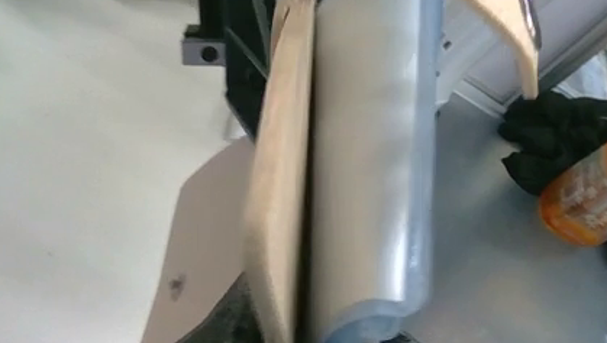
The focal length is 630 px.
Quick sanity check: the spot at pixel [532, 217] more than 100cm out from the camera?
No.
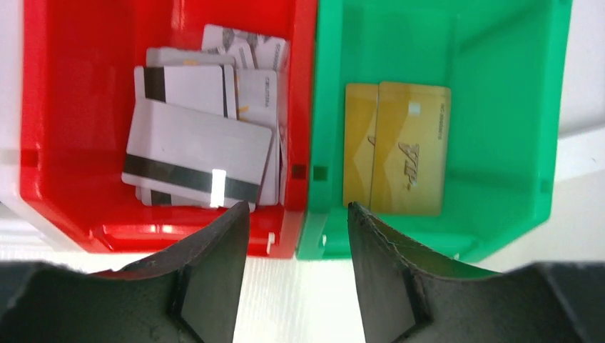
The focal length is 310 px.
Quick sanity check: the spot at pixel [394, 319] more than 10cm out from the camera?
No.
